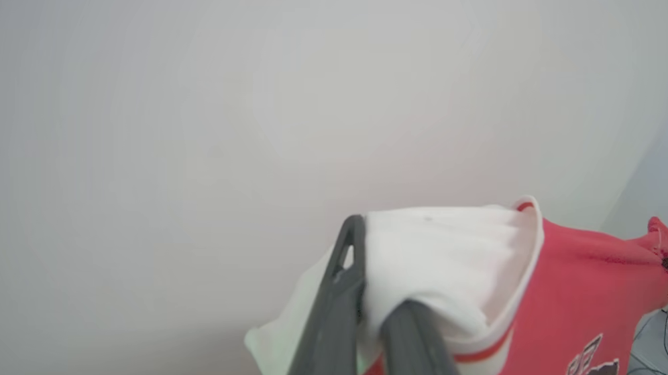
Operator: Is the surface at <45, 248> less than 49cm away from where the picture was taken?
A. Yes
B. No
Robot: A.
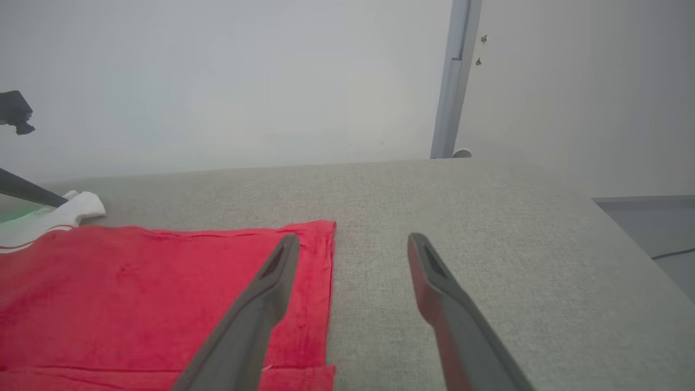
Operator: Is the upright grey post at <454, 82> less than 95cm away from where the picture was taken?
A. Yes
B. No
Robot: A.
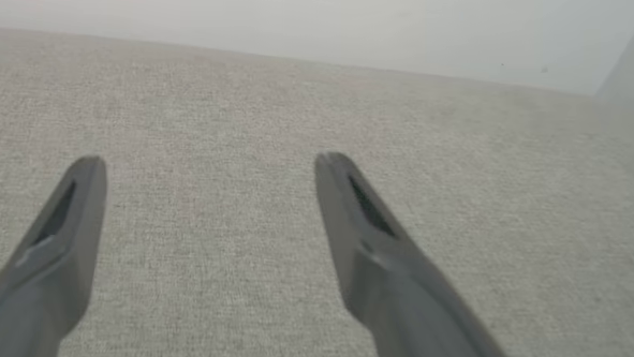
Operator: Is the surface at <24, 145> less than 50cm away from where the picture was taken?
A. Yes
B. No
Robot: A.
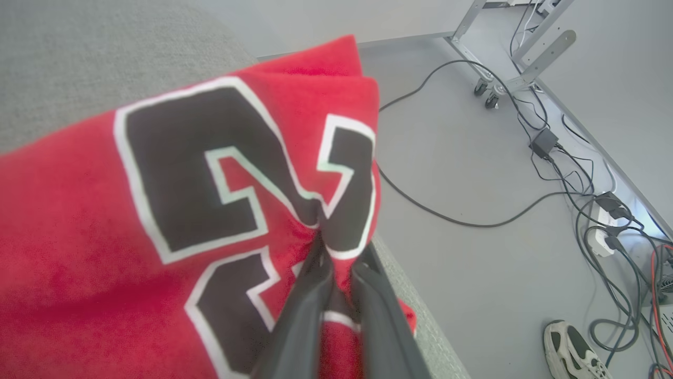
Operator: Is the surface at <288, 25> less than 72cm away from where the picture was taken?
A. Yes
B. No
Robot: A.
